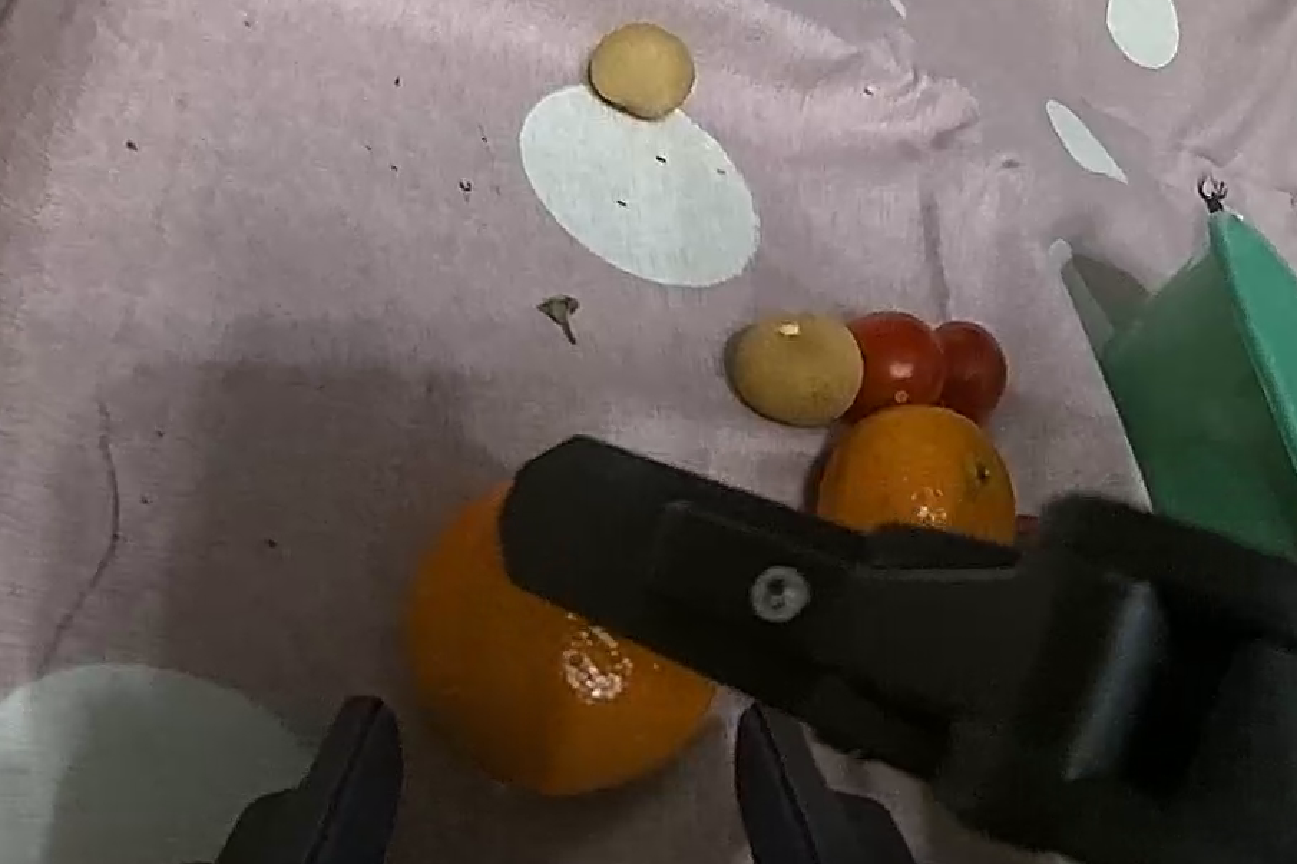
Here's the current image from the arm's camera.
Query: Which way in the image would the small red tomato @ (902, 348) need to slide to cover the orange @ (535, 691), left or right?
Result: left
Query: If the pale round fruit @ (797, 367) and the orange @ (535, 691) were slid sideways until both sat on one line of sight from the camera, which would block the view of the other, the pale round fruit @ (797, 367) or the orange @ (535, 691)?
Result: the orange
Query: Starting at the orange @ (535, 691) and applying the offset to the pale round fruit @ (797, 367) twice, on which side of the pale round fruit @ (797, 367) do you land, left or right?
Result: right
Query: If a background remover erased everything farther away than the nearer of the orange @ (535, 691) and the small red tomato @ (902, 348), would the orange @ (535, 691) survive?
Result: yes
